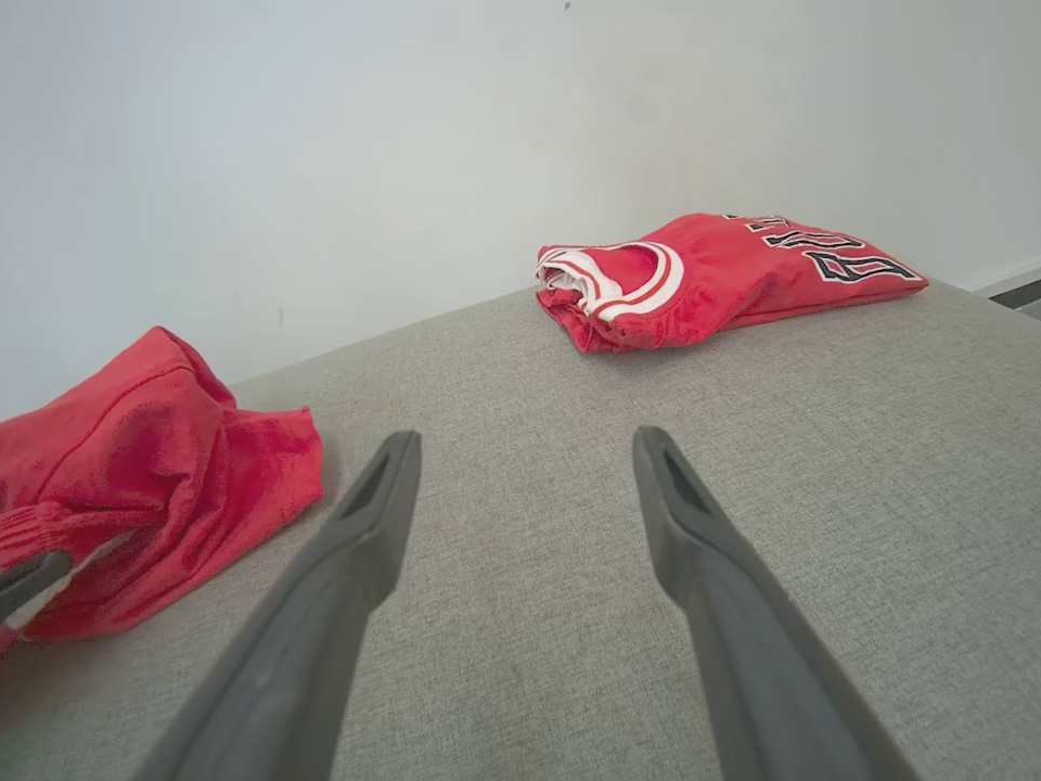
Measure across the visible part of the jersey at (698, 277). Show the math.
Physical span: about 20.8 cm
Opposite edges: (547, 312), (864, 240)
Apparent span = sqrt((864 - 547)^2 + (312 - 240)^2) = 325 px
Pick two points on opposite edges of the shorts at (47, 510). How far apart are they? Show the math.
Physical span: about 9.8 cm
Opposite edges: (5, 421), (106, 633)
Apparent span = sqrt((106 - 5)^2 + (633 - 421)^2) = 235 px
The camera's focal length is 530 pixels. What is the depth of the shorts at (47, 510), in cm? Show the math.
Depth = focal length * physical span / apparent span = 530 * 9.8 / 235 = 22.1 cm
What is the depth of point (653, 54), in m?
0.52
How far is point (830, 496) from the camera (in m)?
0.20
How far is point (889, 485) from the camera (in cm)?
19.8
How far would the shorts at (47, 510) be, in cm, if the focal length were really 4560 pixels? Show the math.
Depth = focal length * physical span / apparent span = 4560 * 9.8 / 235 = 190.2 cm
